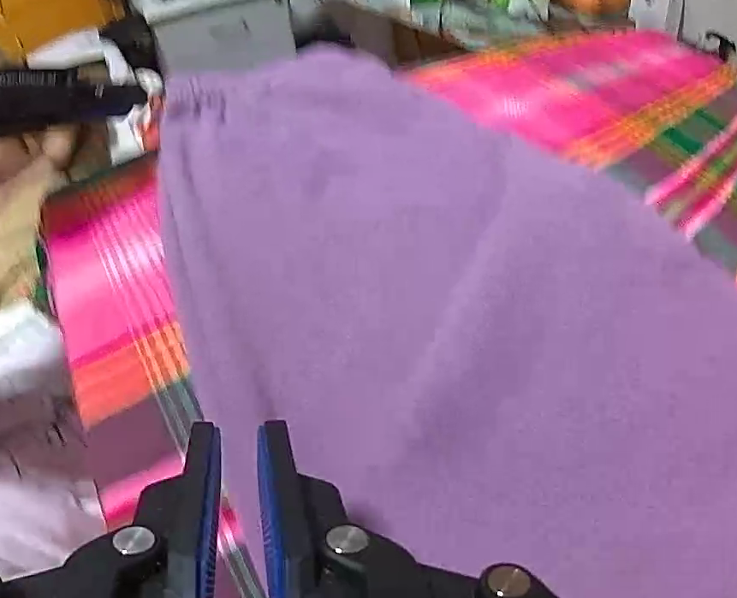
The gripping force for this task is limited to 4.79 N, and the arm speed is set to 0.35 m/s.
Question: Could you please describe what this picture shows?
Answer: A robotic gripper is positioned over a purple fabric item with a gathered edge, which lies on a brightly coloured plaid cloth in a cluttered room.

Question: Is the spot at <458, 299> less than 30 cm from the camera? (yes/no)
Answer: Yes

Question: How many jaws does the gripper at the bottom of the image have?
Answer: The gripper has two jaws.

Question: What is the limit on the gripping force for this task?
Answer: The gripping force is limited to 4.79 N.

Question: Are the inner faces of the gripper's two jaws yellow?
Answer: No, they are blue.

